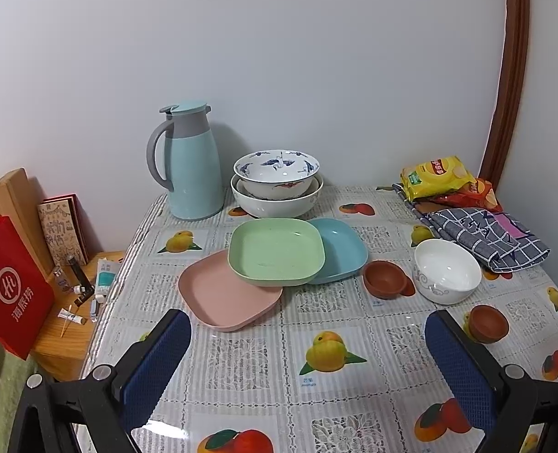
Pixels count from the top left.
range to pixel (224, 4)	46.7 centimetres
lens-to-pixel (119, 373) distance	6.8 centimetres
pixel (536, 262) camera range	42.4 centimetres
